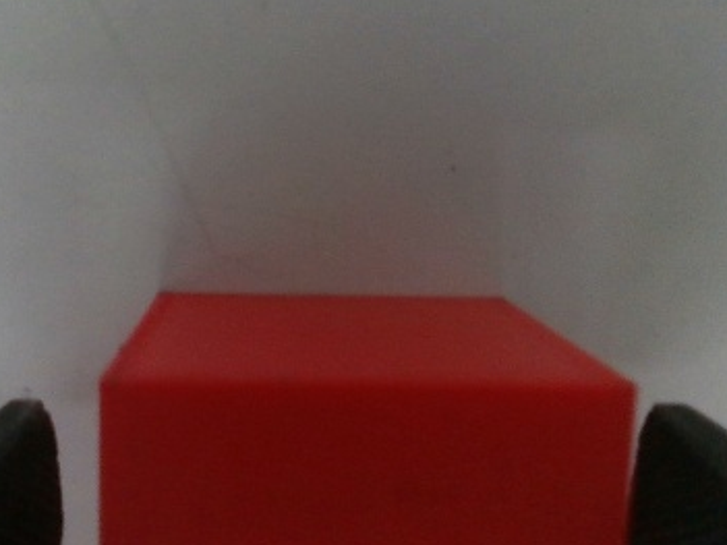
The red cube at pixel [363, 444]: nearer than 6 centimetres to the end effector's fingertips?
yes
